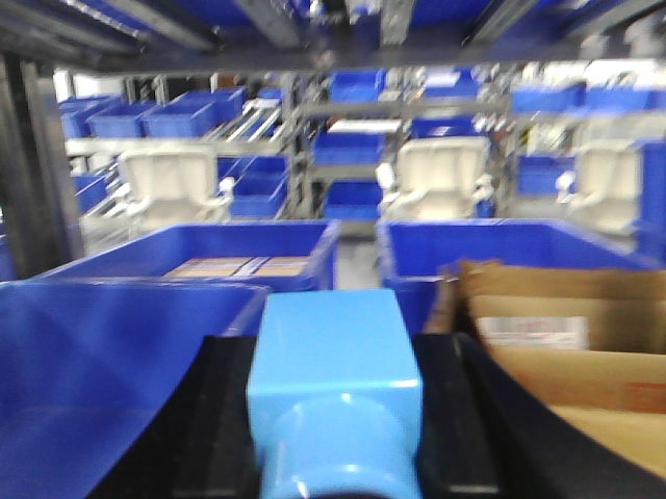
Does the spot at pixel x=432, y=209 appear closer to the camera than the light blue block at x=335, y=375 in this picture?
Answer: No
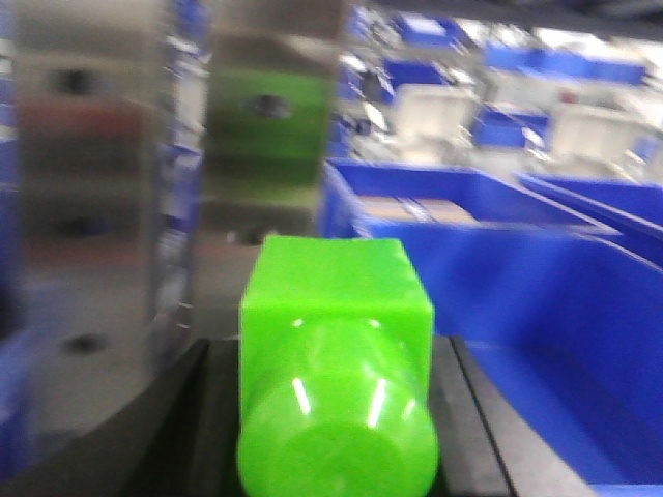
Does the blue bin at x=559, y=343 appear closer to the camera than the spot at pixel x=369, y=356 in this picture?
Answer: No
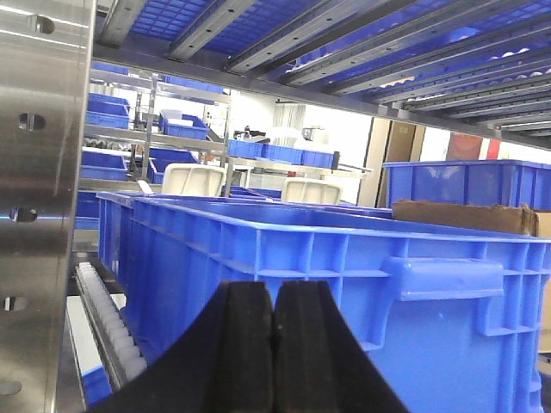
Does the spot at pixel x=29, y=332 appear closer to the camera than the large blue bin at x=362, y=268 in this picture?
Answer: Yes
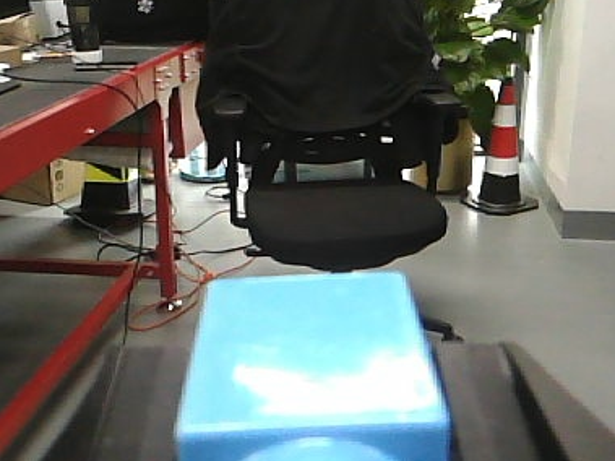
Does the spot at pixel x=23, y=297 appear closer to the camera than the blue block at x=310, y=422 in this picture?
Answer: No
